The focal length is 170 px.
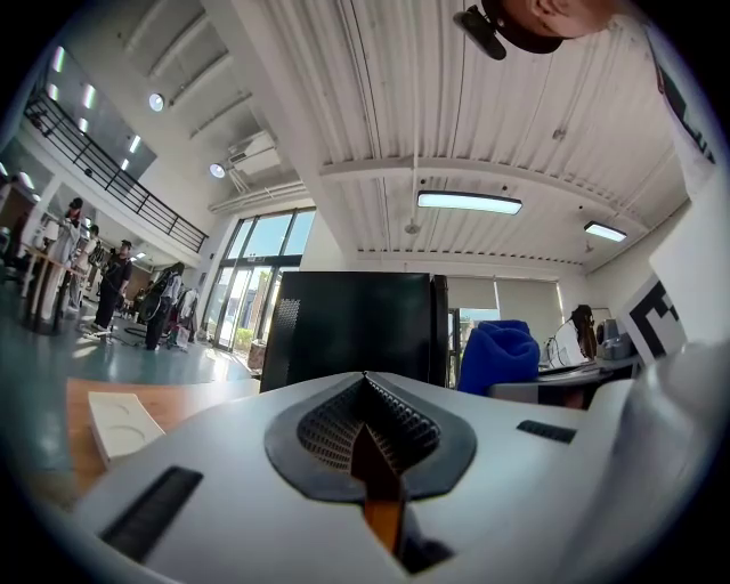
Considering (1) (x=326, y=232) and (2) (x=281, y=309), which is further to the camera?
(1) (x=326, y=232)

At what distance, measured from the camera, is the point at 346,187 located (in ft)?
6.749

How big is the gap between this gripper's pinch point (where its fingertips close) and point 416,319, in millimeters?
229

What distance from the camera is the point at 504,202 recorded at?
148.0cm

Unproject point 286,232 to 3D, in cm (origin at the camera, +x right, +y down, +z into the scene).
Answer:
(-227.7, -170.3, 476.8)

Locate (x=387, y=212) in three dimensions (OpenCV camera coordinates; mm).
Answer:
(354, -1142, 2438)

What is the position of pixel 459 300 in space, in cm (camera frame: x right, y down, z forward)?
(195.3, 23.2, 326.7)

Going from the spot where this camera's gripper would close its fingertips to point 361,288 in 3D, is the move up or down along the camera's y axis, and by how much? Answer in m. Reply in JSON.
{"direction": "up", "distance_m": 0.056}

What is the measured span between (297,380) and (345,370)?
0.108 m

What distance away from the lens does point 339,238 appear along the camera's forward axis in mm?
2757

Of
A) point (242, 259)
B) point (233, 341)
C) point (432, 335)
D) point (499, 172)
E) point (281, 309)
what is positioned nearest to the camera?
point (432, 335)

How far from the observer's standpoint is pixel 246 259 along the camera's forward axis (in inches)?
184.79

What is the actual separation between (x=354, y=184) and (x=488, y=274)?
3187 mm

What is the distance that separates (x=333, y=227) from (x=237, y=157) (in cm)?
398.1

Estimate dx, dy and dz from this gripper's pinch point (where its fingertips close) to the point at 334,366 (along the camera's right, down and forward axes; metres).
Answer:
(-0.064, 0.099, 0.209)

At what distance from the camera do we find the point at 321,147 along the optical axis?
1.515m

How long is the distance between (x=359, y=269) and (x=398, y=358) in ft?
10.906

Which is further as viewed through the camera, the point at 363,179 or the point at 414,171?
the point at 363,179

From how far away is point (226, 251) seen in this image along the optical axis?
5.071m

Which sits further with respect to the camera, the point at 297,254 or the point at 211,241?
the point at 211,241

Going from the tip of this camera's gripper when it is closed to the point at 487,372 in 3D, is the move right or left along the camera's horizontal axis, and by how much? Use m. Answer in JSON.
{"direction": "right", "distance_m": 0.100}

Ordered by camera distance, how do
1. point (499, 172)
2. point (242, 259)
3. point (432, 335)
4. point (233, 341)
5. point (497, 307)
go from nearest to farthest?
point (432, 335) < point (499, 172) < point (497, 307) < point (233, 341) < point (242, 259)

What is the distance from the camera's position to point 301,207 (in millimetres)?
4950

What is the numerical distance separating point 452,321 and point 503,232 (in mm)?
1916

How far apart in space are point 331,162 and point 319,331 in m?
2.068

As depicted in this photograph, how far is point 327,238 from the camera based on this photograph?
13.002 feet

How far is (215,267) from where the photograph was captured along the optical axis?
4.770 metres
